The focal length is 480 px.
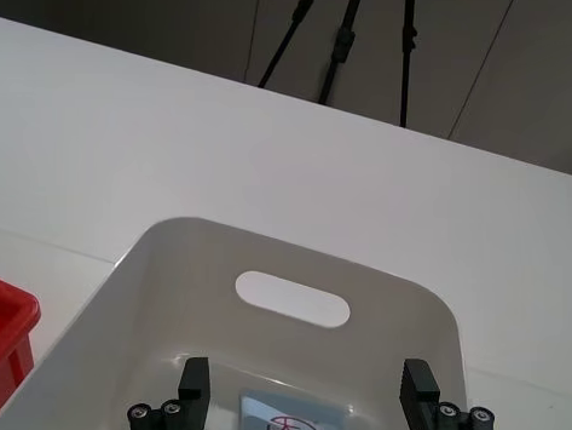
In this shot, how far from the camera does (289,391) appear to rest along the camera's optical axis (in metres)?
0.339

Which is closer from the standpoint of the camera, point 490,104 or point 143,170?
point 143,170

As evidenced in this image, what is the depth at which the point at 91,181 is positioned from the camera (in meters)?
0.509

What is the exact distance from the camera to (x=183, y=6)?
145.5 cm

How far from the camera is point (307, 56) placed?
1513 mm

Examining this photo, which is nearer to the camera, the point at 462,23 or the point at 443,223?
the point at 443,223

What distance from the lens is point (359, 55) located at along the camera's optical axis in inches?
59.05

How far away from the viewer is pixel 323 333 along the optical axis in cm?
32.5

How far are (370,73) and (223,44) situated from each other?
0.473 metres

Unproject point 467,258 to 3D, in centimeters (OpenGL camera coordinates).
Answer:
(20.9, -5.1, -54.8)

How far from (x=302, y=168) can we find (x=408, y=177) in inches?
5.91

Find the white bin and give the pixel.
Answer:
(167, 256)

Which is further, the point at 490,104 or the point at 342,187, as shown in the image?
the point at 490,104

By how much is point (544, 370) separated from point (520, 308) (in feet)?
0.253

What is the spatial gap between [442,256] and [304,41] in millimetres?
1113

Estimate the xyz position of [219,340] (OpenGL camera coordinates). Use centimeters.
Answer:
(-4.9, -9.2, -34.2)

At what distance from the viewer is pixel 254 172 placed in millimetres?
581

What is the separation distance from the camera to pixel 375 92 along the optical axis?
1590mm
